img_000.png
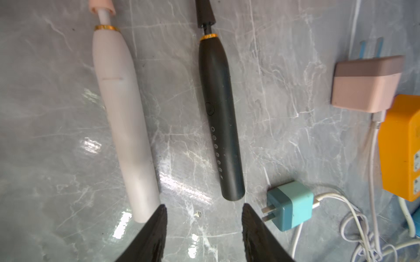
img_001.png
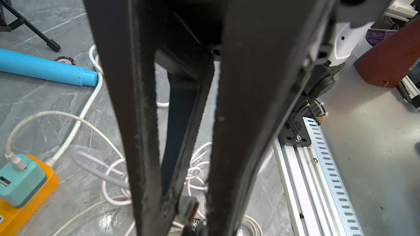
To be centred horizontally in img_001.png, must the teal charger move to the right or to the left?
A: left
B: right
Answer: B
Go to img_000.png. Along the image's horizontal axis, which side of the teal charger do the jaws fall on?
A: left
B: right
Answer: A
